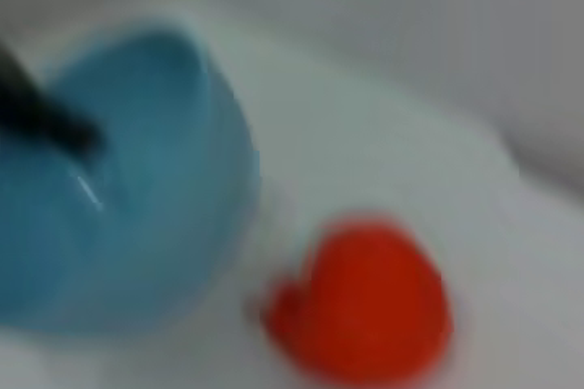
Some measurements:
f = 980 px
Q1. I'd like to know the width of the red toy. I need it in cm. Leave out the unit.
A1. 7.2

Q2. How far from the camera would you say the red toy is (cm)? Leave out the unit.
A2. 39.9

